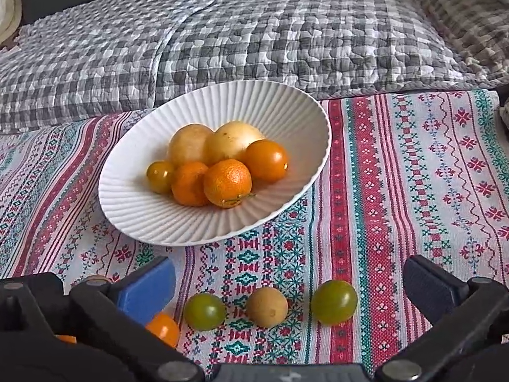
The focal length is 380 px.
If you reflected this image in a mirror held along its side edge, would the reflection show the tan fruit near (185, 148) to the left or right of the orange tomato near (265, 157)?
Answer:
Right
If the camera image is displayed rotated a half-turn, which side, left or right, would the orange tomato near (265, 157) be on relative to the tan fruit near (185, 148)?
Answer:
Left
